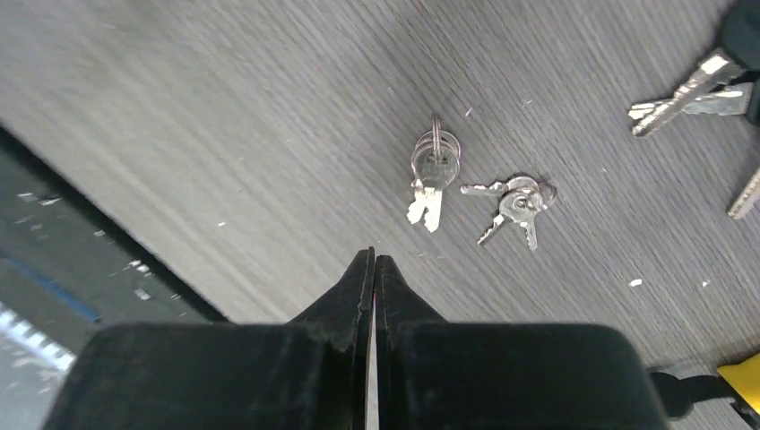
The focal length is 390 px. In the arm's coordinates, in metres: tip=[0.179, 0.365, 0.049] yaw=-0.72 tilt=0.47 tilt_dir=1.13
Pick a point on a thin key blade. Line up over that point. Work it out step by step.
Thin key blade: at (719, 69)
Spot straight below the gripper: (386, 219)
Gap right in the picture ≈ 0.116 m
Gap up in the picture ≈ 0.069 m
Picture right, in the arm's axes = (cos(yaw), sin(yaw)) = (cos(-0.72), sin(-0.72)) = (0.752, -0.659)
Picture up, in the arm's axes = (-sin(yaw), cos(yaw)) = (0.659, 0.752)
Move = gap right × picture right + gap up × picture up = 0.116 × (0.752, -0.659) + 0.069 × (0.659, 0.752) = (0.133, -0.025) m
Target = tip + move = (0.179, 0.365) + (0.133, -0.025) = (0.312, 0.340) m
Length of the move = √(0.133² + (-0.025)²) = 0.135 m
Lined up before the move (within 0.02 m)? 0.135 ≥ 0.02, so no
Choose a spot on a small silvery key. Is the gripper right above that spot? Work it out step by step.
Small silvery key: at (436, 151)
Spot straight below the gripper: (386, 219)
Gap right in the picture ≈ 0.021 m
Gap up in the picture ≈ 0.033 m
Picture right, in the arm's axes = (cos(yaw), sin(yaw)) = (cos(-0.72), sin(-0.72)) = (0.752, -0.659)
Picture up, in the arm's axes = (-sin(yaw), cos(yaw)) = (0.659, 0.752)
Move = gap right × picture right + gap up × picture up = 0.021 × (0.752, -0.659) + 0.033 × (0.659, 0.752) = (0.038, 0.011) m
Target = tip + move = (0.179, 0.365) + (0.038, 0.011) = (0.217, 0.376) m
Length of the move = √(0.038² + 0.011²) = 0.040 m
Lined up (within 0.02 m)? 0.040 ≥ 0.02, so no
